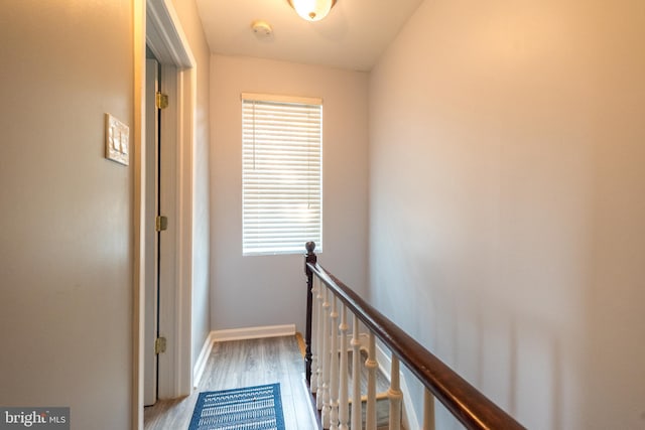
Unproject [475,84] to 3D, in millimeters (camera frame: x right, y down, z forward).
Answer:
(814, -698, 1460)

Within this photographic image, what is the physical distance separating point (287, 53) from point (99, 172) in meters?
2.22

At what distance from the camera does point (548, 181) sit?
3.54ft

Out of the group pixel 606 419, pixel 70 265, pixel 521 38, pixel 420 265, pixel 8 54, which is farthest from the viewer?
pixel 420 265

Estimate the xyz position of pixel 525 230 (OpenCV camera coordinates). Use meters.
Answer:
(0.87, 0.06, 1.18)

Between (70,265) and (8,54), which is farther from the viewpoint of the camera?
(70,265)

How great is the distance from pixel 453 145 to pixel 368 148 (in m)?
1.27

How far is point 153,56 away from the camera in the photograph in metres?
1.64

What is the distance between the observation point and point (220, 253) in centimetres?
254

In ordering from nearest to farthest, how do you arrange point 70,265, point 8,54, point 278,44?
point 8,54
point 70,265
point 278,44

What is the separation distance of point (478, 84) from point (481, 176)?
1.61 feet

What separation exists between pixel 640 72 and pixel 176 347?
244 centimetres

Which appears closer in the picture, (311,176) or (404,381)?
(404,381)

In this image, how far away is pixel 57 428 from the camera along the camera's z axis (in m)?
0.64

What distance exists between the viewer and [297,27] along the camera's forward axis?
2.15m

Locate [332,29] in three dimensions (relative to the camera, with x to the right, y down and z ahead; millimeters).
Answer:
(76, -1475, 2180)

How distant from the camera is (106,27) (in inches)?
31.8

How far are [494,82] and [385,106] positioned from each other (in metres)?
1.23

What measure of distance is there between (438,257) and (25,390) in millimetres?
1799

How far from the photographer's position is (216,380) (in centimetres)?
197

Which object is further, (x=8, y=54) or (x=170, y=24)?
(x=170, y=24)

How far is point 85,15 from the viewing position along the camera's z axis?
0.71m

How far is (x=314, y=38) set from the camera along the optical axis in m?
2.29
